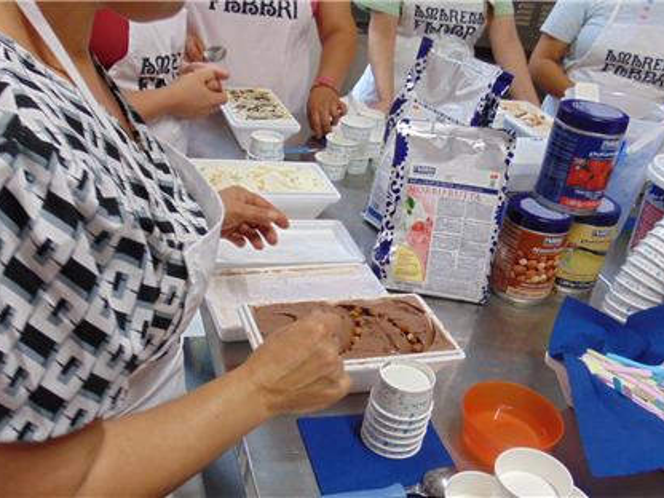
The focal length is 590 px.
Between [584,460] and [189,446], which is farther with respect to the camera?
[584,460]

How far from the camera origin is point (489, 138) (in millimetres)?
1318

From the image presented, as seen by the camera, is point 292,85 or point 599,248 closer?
point 599,248

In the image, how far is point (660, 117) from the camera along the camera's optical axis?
1.65 m

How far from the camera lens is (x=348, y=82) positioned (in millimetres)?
4557

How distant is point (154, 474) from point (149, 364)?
0.24 m

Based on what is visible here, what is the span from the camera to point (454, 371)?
113cm

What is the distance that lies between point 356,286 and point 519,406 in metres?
0.43

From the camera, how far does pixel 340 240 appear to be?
1.48 metres

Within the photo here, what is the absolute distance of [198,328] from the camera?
216cm

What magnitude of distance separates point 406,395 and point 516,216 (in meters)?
0.57

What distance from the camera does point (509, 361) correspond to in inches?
46.4

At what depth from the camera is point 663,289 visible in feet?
3.56

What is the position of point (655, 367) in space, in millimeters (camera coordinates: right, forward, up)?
(577, 1037, -212)

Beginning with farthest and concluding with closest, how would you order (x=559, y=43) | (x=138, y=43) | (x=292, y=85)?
(x=559, y=43) > (x=292, y=85) > (x=138, y=43)

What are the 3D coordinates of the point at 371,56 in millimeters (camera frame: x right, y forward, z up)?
(183, 2741, 899)

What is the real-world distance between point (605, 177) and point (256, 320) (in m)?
0.80

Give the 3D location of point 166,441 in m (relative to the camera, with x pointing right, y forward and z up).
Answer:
(-0.21, 0.74, -0.24)

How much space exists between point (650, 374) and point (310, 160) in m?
1.20

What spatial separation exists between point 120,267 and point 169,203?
0.84ft

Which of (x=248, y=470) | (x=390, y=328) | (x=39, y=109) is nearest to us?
(x=39, y=109)

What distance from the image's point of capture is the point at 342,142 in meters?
1.79
